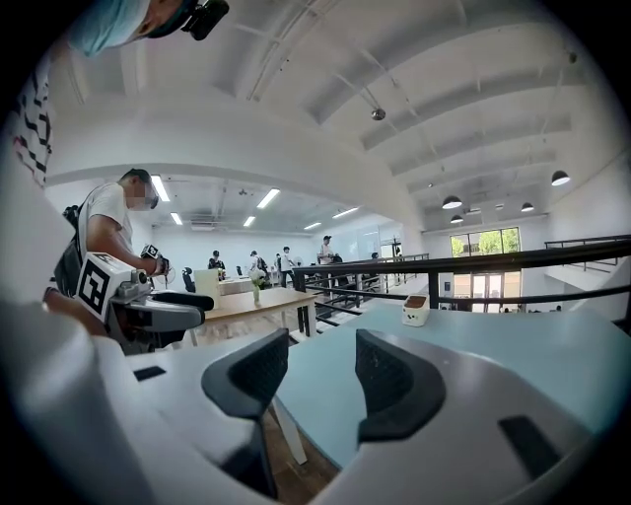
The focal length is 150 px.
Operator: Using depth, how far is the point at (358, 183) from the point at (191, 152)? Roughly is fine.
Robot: 293 cm
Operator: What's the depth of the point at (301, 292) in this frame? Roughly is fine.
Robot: 157 cm
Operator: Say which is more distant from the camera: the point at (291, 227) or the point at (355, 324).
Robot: the point at (291, 227)
